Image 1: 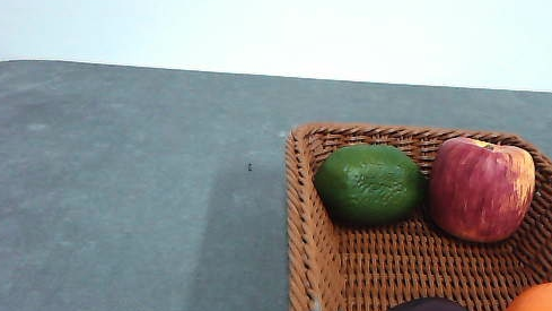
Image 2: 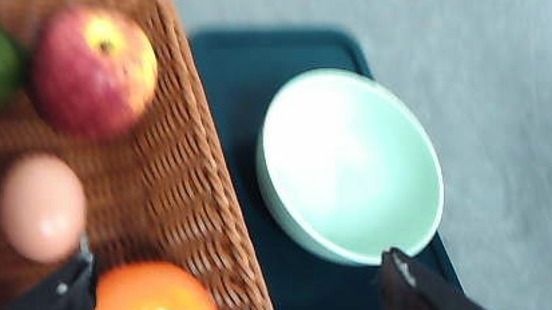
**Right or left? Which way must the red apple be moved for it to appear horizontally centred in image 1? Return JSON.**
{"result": "left"}

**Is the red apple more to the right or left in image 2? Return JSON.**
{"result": "left"}

